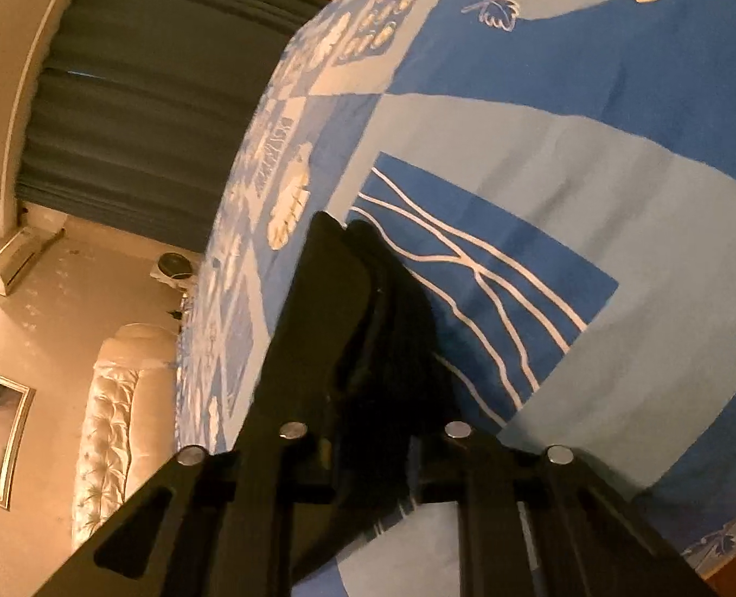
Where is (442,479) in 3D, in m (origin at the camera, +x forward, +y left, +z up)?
(0.068, -0.017, -0.042)

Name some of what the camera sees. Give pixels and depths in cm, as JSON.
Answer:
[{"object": "pants", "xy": [402, 344], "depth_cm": 12.0}, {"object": "tufted headboard", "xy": [109, 420], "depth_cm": 128.2}, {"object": "bedsheet", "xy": [619, 203], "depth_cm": 6.9}]

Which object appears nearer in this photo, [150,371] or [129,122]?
[150,371]

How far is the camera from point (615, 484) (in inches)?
2.24

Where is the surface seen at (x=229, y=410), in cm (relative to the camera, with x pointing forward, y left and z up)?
(40.2, 18.4, -15.2)

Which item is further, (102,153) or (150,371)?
(102,153)

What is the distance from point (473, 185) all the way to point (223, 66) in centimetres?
301.2

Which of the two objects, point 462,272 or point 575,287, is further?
point 462,272

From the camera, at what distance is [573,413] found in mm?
73

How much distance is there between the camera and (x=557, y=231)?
0.086 metres

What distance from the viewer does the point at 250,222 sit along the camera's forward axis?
0.513 m

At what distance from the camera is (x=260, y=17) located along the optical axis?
6.370 ft

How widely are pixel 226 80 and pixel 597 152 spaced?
303.4cm

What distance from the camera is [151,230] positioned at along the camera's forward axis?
2.686m

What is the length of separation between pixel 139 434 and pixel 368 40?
1.801 meters

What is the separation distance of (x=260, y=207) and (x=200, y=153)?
8.663 feet

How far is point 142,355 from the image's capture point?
165.9 centimetres

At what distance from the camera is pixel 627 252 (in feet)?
0.218
